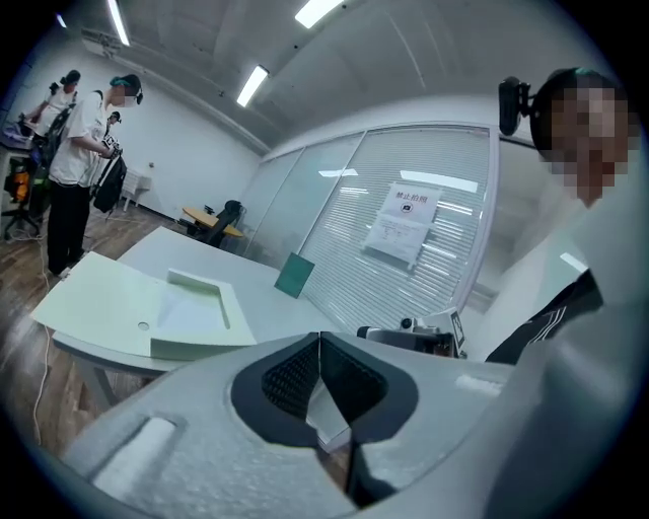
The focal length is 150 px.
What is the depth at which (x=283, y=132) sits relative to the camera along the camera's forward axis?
3.144 m

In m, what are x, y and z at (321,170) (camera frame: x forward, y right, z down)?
(1.584, 0.002, -1.001)

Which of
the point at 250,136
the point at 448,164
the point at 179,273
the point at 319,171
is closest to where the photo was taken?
the point at 179,273

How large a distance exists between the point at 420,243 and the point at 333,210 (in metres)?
0.745

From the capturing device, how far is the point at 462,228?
0.622 meters

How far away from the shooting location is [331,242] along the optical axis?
115.0cm

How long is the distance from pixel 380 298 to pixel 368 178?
0.921m

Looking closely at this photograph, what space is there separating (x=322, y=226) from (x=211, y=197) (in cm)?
389.3

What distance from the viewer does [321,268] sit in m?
1.124

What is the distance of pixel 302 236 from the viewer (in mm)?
1394

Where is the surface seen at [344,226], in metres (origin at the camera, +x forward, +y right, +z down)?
(1.117, 0.167, -0.246)

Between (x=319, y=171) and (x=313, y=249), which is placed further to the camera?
(x=319, y=171)

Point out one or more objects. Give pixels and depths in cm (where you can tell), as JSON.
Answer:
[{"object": "box", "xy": [112, 304]}, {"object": "paper", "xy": [191, 308], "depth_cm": 38.0}]

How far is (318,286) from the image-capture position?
108.7 centimetres

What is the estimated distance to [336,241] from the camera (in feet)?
3.675

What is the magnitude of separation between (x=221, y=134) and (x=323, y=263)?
462.2 centimetres

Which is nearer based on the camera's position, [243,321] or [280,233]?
[243,321]

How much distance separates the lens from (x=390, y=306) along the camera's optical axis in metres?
0.748
